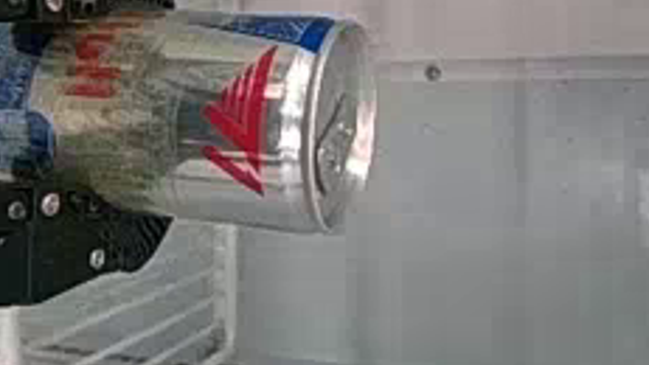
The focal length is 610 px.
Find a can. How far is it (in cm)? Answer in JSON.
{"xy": [198, 113], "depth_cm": 13.1}
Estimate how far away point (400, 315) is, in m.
0.374
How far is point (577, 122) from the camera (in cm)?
35.0
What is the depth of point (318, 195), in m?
0.133
